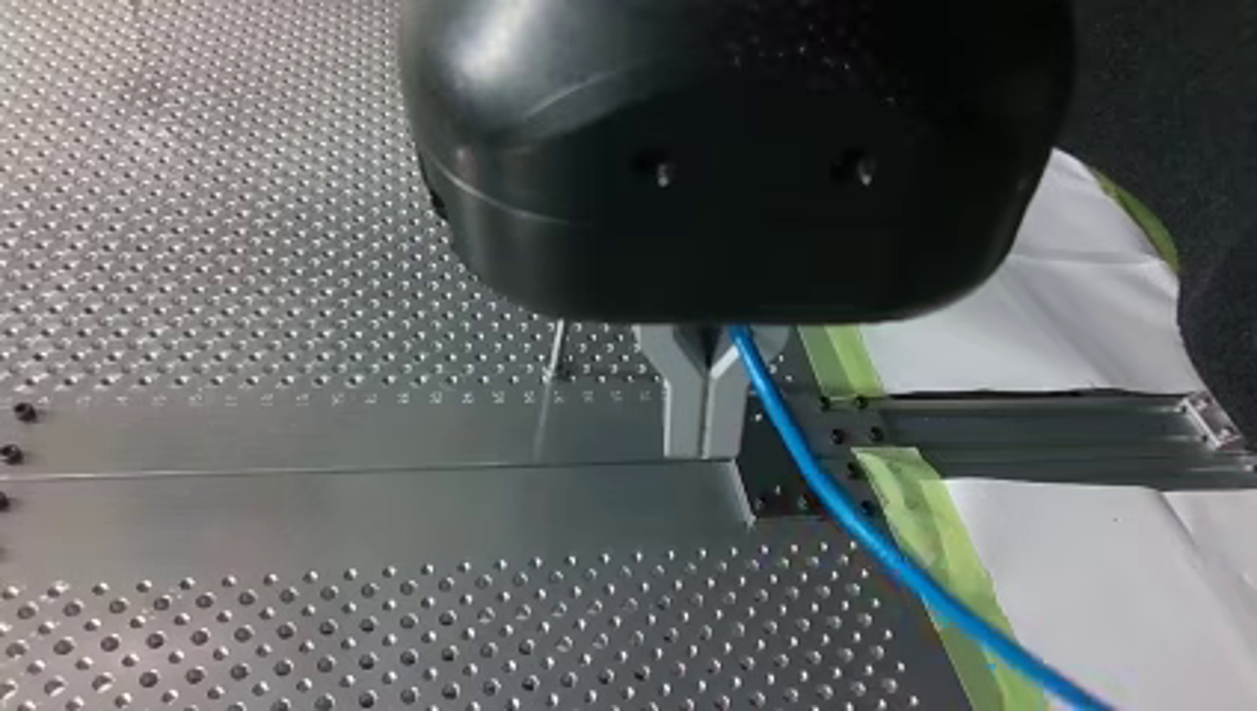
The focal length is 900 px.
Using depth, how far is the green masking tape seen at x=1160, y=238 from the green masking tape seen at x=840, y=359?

445 millimeters

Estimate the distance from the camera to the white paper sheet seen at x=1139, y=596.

About 589 millimeters from the camera.

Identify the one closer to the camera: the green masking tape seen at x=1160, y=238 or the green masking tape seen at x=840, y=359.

The green masking tape seen at x=840, y=359 is closer to the camera.

